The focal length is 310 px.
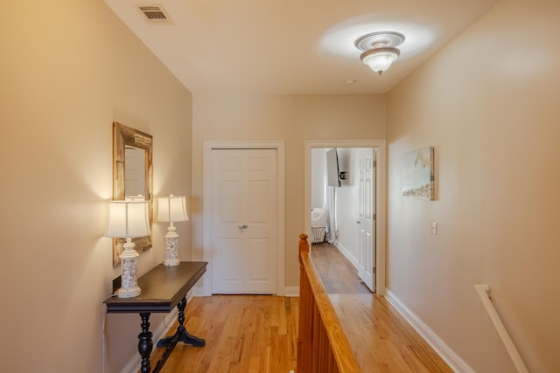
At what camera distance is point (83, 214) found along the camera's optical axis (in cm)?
186

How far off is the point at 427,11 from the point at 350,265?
4.60 meters

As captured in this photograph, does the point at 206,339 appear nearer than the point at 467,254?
No

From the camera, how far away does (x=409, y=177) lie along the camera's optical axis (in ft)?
11.3

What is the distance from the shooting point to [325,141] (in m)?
4.25

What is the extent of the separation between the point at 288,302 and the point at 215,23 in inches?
130

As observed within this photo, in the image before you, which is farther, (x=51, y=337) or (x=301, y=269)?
(x=301, y=269)

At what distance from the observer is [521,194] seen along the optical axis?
189 centimetres

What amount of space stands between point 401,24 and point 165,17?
5.90 ft

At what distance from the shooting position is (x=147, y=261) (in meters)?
2.77

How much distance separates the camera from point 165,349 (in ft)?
9.45

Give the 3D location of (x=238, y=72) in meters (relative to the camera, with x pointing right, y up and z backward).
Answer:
(-0.46, 1.26, -3.42)

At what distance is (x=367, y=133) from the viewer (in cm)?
427

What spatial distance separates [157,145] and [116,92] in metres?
0.85

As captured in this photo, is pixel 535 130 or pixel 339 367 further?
pixel 535 130

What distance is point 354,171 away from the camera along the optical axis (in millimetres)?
6051

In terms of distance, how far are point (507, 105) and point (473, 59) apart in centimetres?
57

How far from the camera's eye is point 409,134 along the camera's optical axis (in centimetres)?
350

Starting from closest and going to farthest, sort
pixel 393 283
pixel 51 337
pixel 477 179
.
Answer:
1. pixel 51 337
2. pixel 477 179
3. pixel 393 283

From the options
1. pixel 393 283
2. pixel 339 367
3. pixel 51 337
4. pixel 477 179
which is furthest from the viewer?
pixel 393 283

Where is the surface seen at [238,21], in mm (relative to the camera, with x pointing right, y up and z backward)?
(-318, 1267, -2363)

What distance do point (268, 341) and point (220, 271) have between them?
1.50m

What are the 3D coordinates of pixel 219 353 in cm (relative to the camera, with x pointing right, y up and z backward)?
(-56, -154, -284)
